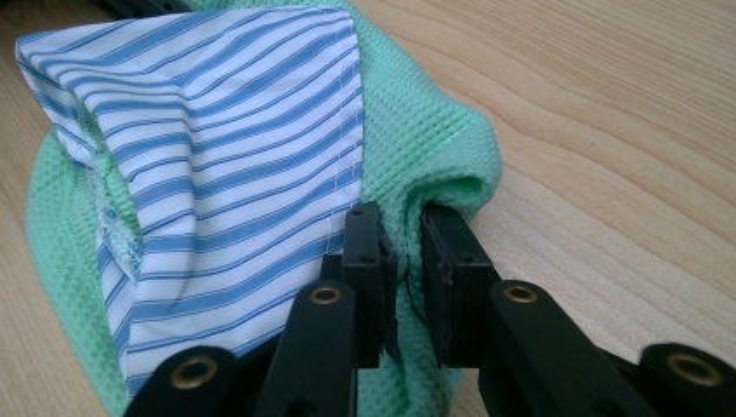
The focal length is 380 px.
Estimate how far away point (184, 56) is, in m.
0.121
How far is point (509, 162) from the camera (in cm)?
12.8
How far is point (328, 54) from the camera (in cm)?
11.8
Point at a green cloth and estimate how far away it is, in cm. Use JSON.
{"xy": [431, 152], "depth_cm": 9.4}
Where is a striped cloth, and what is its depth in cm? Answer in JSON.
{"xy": [216, 92], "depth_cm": 12.1}
